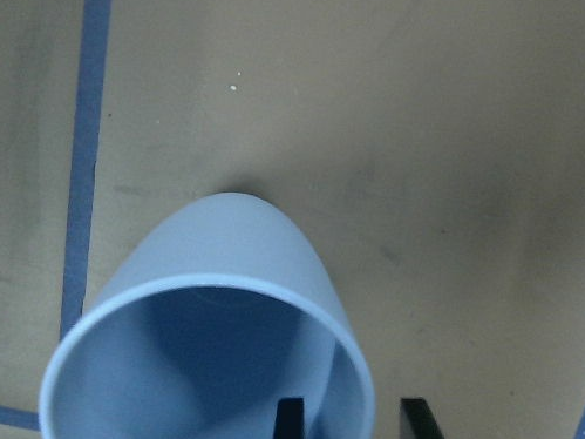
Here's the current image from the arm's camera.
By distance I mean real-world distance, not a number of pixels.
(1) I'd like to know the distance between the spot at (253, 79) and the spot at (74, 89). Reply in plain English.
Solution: Somewhere around 7.1 centimeters.
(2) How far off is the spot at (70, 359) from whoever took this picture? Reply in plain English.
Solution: Its depth is about 14.6 centimeters.
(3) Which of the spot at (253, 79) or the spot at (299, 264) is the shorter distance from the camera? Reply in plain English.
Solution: The spot at (299, 264) is nearer the lens.
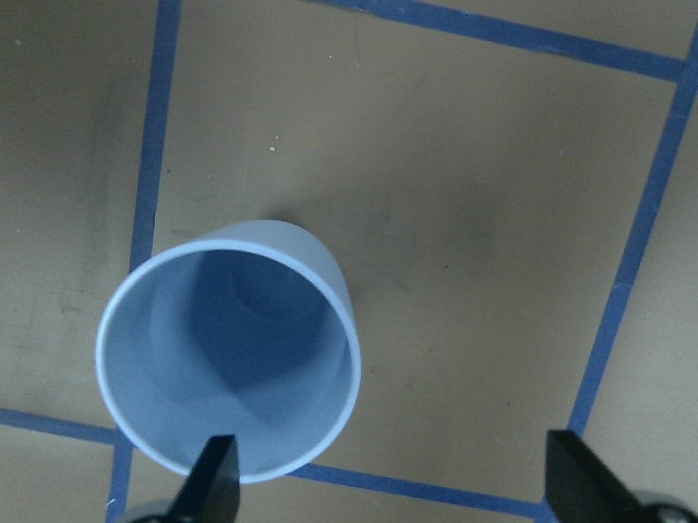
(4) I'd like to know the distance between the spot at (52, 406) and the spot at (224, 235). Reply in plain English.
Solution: Somewhere around 18.4 centimeters.
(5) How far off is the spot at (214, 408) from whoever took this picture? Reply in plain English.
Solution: Its depth is about 18.9 centimeters.
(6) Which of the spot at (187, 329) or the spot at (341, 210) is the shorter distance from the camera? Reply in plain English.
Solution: The spot at (187, 329) is nearer the lens.
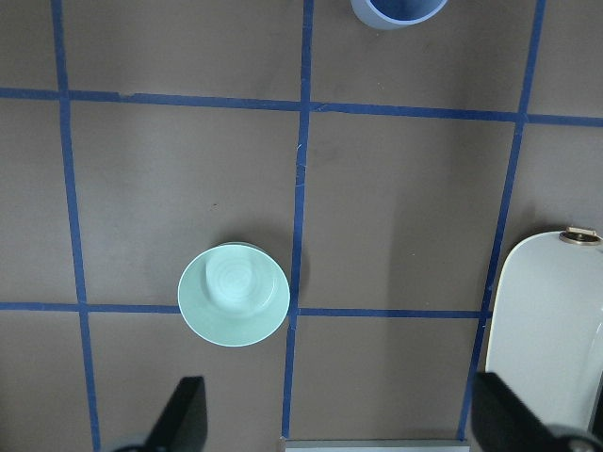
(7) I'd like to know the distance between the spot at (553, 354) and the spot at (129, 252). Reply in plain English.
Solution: Somewhere around 53.4 centimeters.
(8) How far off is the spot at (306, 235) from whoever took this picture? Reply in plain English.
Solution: Its depth is about 50.2 centimeters.
